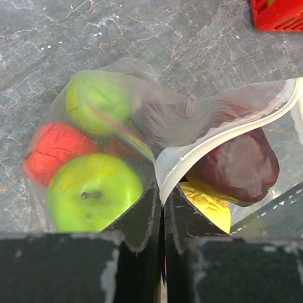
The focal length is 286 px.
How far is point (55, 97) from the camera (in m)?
0.317
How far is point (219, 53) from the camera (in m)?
0.383
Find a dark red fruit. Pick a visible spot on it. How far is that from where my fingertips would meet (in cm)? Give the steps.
Where the fingertips would meet: at (163, 181), depth ≈ 14.9 cm
Dark red fruit: at (235, 165), depth ≈ 20.2 cm
Ahead = object depth - fingertip depth = 20.2 - 14.9 = 5.3 cm
Right of the fingertips ≈ 5.0 cm
Down from the fingertips ≈ -0.4 cm
Straight-line distance = sqrt(ahead^2 + right^2 + down^2) = sqrt(5.3^2 + 5.0^2 + (-0.4)^2) = 7.3 cm
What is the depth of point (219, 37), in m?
0.385
